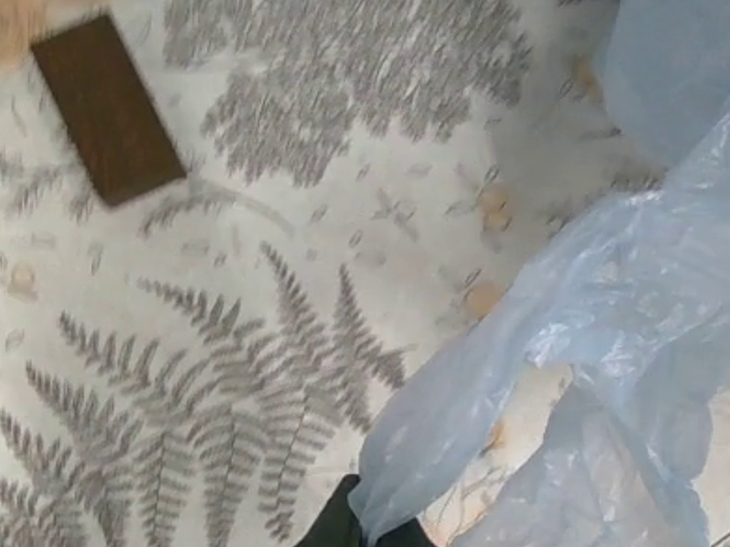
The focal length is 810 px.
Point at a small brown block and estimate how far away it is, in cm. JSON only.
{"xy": [124, 144], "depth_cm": 26.3}
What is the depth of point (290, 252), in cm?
27.6
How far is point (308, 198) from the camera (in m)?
0.279
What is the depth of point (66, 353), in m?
0.268
